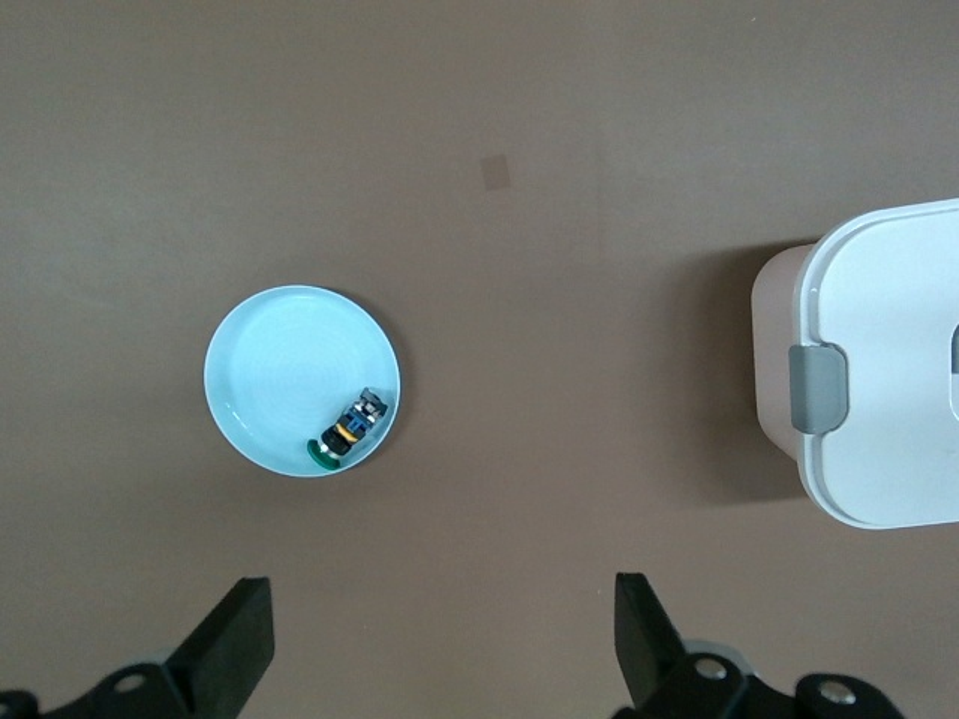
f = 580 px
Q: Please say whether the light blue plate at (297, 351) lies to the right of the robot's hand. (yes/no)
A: no
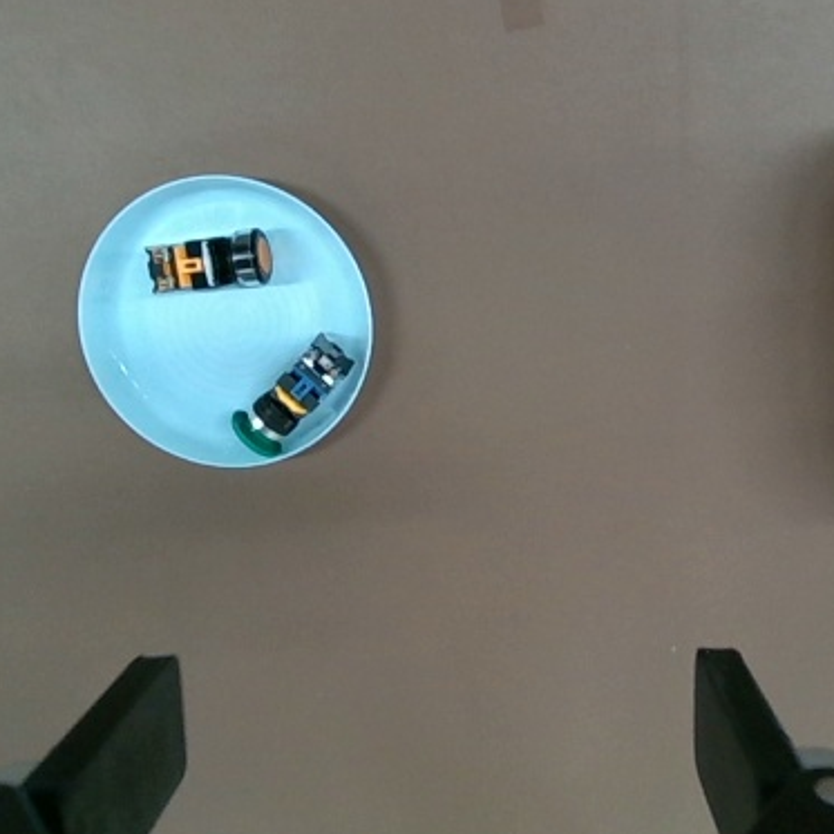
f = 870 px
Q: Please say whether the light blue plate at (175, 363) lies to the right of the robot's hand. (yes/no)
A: no
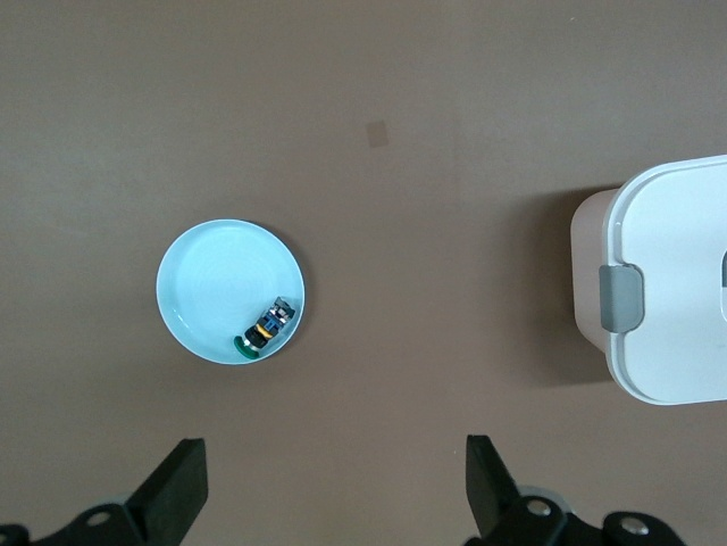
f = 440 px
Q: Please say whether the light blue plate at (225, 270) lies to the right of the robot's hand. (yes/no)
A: no
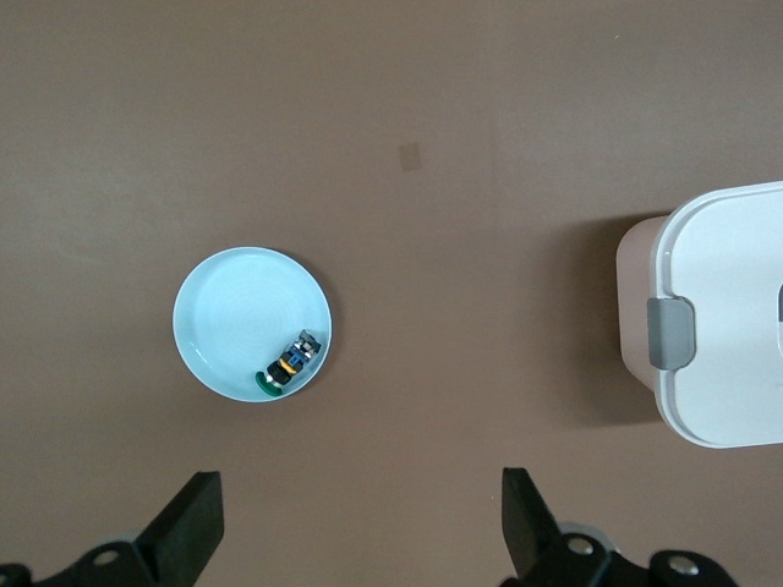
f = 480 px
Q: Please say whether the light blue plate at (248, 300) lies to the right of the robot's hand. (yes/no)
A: no
